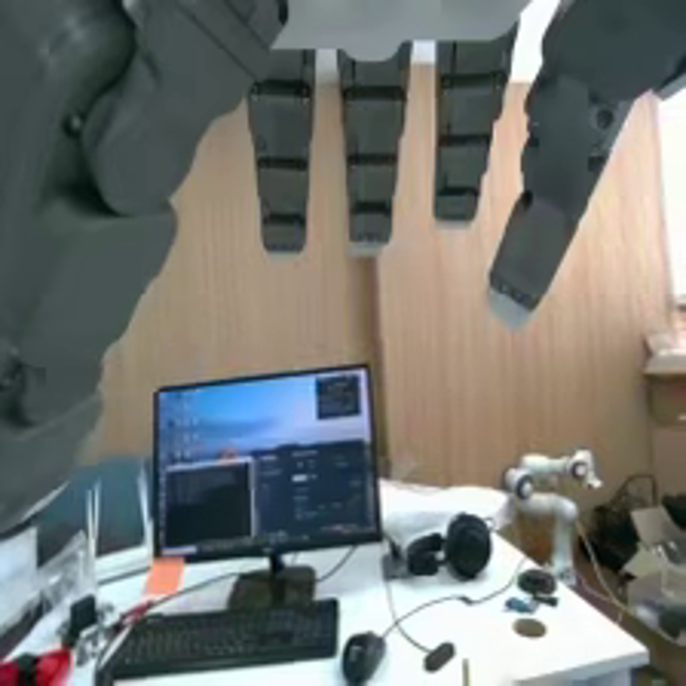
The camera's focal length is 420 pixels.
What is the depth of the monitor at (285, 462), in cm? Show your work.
Real span ~ 53.3 cm
Edges: (153, 476), (372, 454)
Span in pixels = sqrt((372 - 153)**2 + (476 - 454)**2) = 220 px
Depth = focal length * real span / span in pixels = 420 * 53.3 / 220 = 101.8 cm
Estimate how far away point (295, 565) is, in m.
1.128
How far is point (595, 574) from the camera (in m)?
2.620
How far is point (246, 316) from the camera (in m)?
2.727
